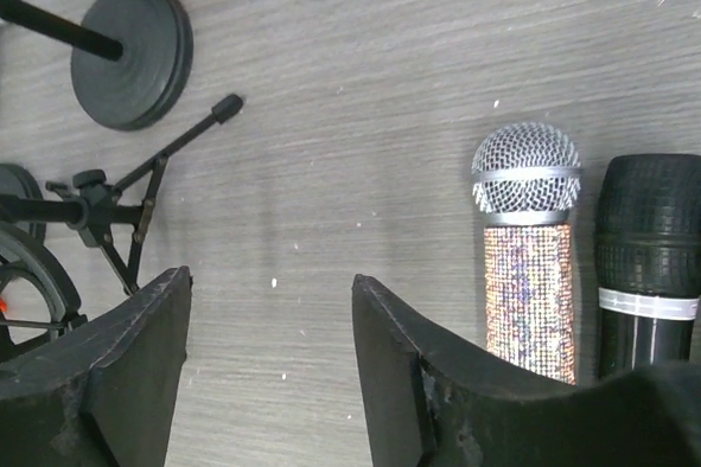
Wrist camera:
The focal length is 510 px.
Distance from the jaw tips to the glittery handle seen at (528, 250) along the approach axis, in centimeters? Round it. 6 cm
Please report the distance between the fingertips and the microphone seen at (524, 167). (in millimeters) 145 mm
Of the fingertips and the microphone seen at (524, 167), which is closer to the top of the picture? the microphone seen at (524, 167)
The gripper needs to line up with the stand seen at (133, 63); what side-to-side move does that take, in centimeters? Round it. left by 10 cm
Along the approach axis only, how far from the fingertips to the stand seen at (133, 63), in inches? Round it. 10 in
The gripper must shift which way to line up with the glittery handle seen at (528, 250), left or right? right
